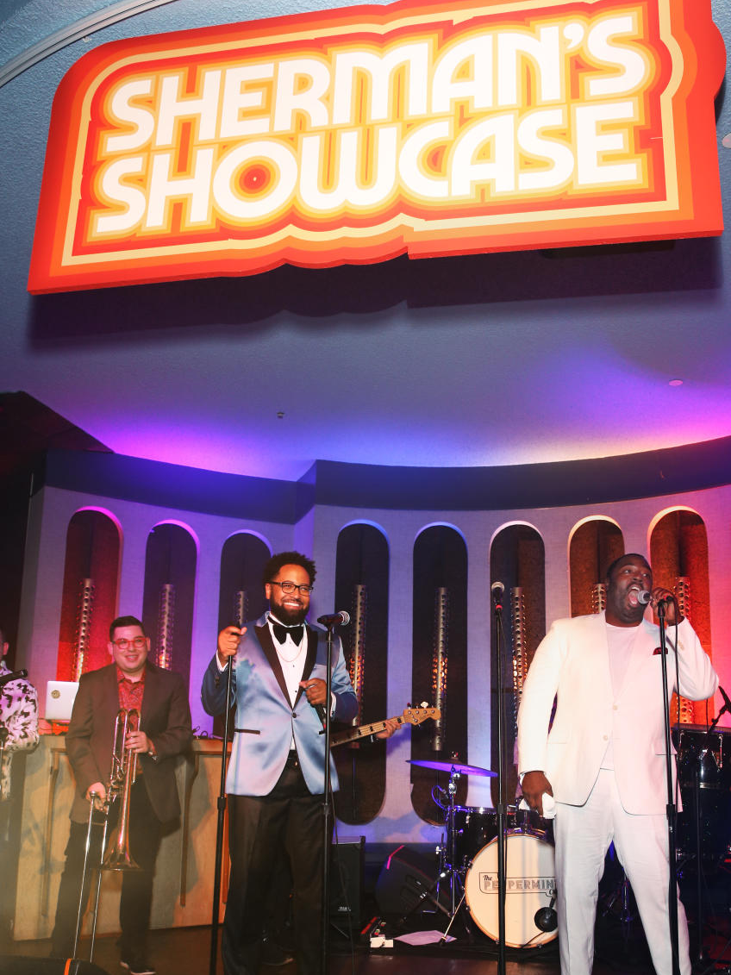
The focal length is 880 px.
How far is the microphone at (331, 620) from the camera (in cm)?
388.9
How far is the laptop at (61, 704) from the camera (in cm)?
670.3
